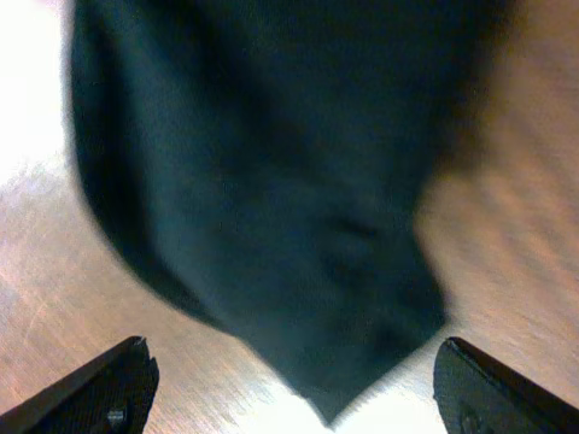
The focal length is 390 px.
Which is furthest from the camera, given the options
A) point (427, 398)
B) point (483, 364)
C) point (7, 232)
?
point (7, 232)

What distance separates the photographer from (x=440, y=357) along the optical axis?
93 millimetres

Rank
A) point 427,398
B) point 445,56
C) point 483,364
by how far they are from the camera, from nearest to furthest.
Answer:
point 483,364 → point 445,56 → point 427,398

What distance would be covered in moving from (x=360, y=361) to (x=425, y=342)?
2.5 centimetres

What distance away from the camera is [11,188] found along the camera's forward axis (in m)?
0.169

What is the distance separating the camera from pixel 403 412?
0.150 meters

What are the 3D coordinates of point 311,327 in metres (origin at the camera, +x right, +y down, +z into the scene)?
(0.009, 0.042, 0.148)

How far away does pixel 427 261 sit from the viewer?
14.0cm

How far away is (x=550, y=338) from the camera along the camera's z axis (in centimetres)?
13.6

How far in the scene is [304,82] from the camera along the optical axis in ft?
0.435

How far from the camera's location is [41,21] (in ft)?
0.511

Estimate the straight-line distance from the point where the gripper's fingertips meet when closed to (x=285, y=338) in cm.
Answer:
5.7

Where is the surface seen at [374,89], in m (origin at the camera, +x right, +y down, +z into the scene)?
(0.029, -0.043, 0.130)

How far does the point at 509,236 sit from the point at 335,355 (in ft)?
0.249

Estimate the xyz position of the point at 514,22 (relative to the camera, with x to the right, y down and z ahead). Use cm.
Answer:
(7.3, -6.3, 12.4)

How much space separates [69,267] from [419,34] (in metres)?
0.165

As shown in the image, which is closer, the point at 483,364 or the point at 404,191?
the point at 483,364

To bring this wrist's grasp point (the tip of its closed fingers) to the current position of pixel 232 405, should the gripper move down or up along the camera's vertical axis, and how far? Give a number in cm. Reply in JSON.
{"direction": "down", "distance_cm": 4.5}

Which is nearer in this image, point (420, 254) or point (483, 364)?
point (483, 364)

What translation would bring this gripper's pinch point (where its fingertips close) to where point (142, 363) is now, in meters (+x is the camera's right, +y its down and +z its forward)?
(-0.035, 0.000, -0.003)

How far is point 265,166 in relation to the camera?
14.2 centimetres

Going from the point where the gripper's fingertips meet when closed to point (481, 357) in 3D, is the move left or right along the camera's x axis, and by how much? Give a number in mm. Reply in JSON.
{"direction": "right", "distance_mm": 38}

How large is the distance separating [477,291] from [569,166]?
0.168 feet

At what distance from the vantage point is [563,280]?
132 mm

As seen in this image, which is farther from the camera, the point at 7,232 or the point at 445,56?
the point at 7,232

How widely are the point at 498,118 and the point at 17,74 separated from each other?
0.187 metres

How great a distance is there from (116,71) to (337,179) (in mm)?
92
